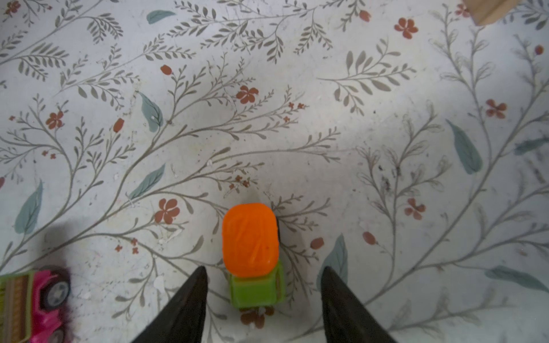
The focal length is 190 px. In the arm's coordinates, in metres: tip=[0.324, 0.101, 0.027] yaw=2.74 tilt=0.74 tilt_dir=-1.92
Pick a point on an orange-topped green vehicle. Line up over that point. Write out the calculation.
Orange-topped green vehicle: pixel (250, 224)
Going straight down, the gripper lands at: (262, 276)
Gap right in the image ≈ -0.005 m
Gap up in the image ≈ 0.024 m
Image right, in the arm's axes = (cos(yaw), sin(yaw)) = (cos(2.74), sin(2.74)) = (-0.920, 0.391)
Image up, in the arm's axes = (-sin(yaw), cos(yaw)) = (-0.391, -0.920)
Move = gap right * image right + gap up * image up = -0.005 * (-0.920, 0.391) + 0.024 * (-0.391, -0.920) = (-0.005, -0.024) m
Target = tip + move = (0.324, 0.101) + (-0.005, -0.024) = (0.319, 0.077) m
Distance to move = sqrt((-0.005)^2 + (-0.024)^2) = 0.025 m
Lined up before moving (within 0.02 m)? 0.025 >= 0.02, so no
